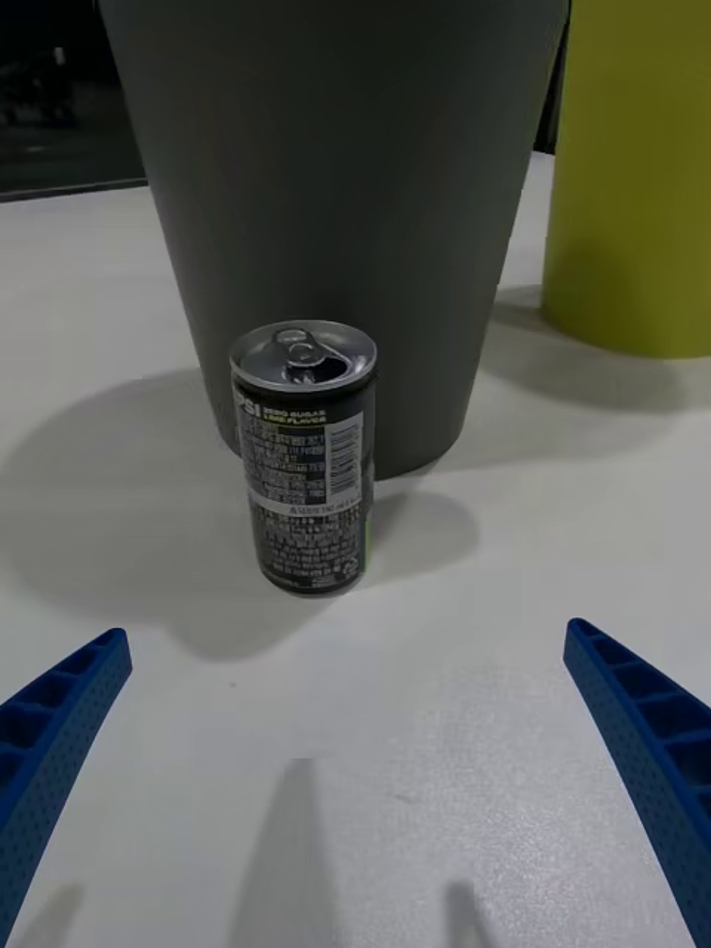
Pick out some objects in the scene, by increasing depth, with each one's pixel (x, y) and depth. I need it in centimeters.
1. black soda can: [304, 390]; 19.0 cm
2. dark gray bin: [360, 163]; 20.7 cm
3. yellow-green bin: [628, 258]; 39.5 cm

